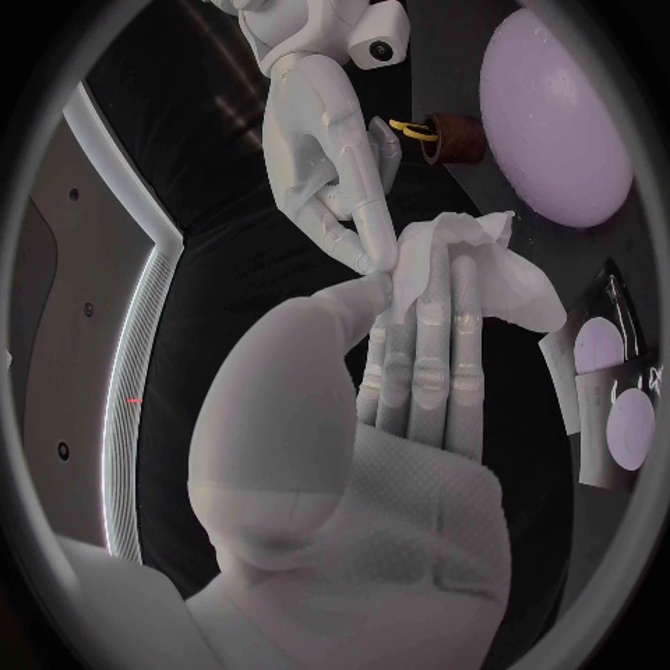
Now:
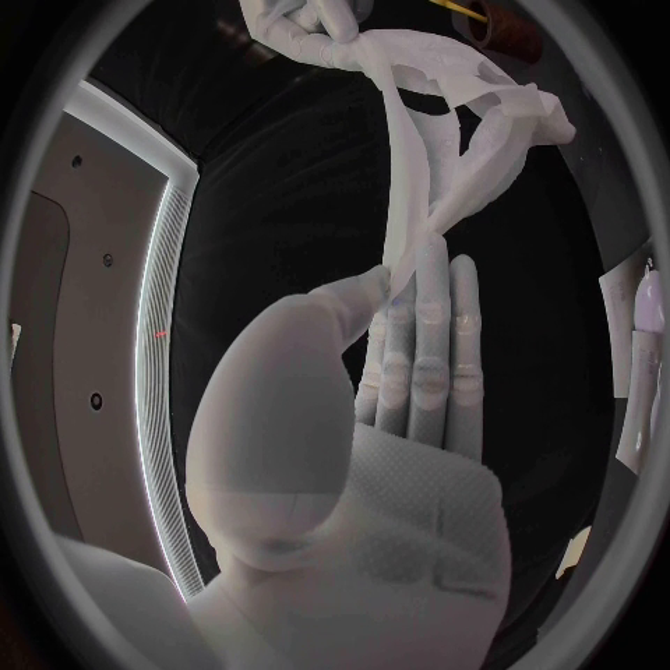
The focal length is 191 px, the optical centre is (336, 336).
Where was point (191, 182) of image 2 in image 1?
[176, 252]
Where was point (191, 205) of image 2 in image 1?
[173, 276]
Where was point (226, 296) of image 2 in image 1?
[202, 375]
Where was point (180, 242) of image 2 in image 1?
[160, 310]
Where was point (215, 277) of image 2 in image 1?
[191, 354]
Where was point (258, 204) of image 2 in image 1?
[237, 290]
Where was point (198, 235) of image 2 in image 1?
[177, 307]
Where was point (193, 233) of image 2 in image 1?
[172, 304]
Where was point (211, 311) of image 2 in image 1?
[185, 388]
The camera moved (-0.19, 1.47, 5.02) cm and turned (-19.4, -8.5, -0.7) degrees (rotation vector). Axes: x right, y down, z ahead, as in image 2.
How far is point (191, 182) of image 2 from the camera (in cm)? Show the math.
In image 1: (176, 252)
Lens distortion: too large to triangulate
Depth ≈ 101.7 cm
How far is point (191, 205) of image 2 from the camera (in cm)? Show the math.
In image 1: (173, 276)
Lens distortion: too large to triangulate
Depth ≈ 105.2 cm
